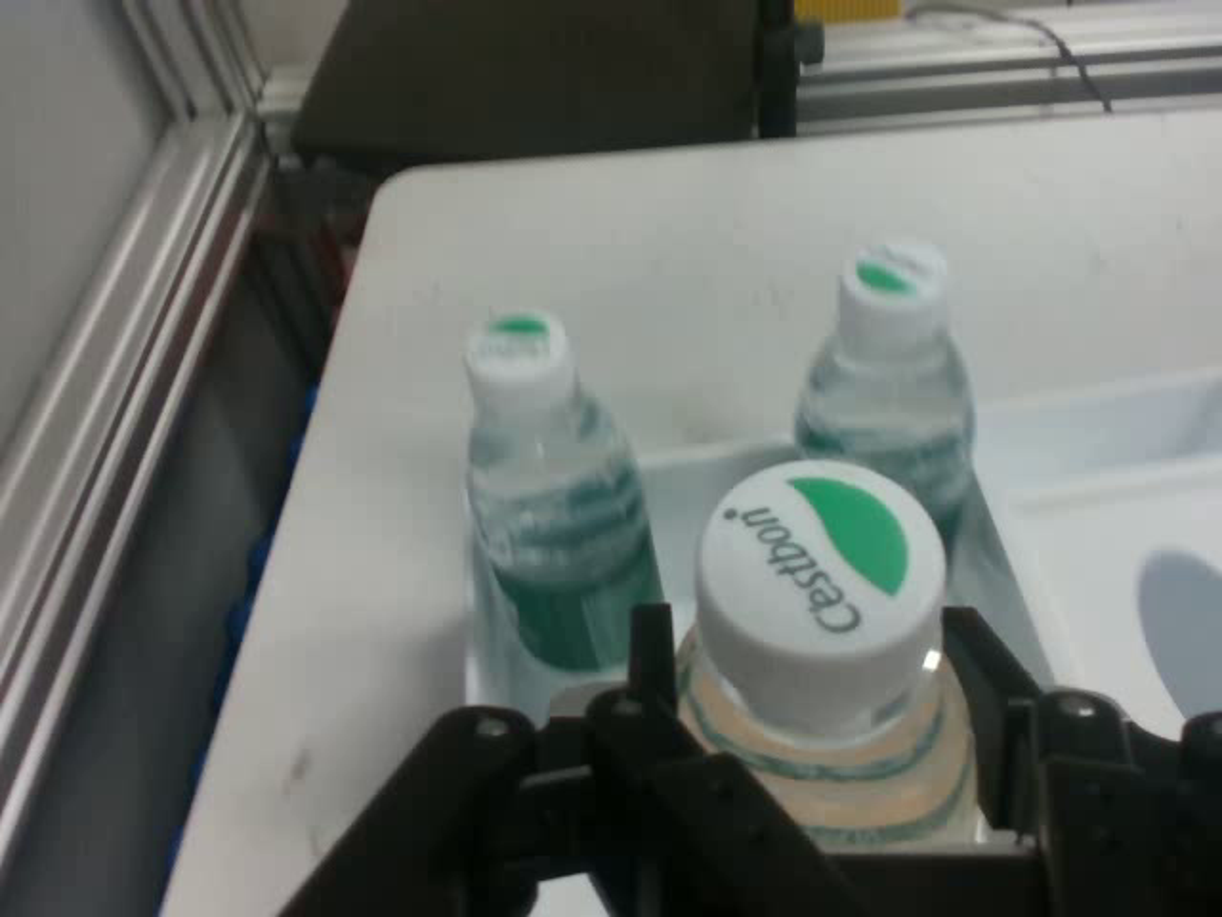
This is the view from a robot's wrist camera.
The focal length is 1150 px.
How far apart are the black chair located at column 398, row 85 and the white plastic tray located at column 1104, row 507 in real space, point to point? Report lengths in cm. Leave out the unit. 60.8
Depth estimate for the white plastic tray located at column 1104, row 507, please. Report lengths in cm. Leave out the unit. 41.6
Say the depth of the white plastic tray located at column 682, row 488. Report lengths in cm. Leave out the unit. 46.6
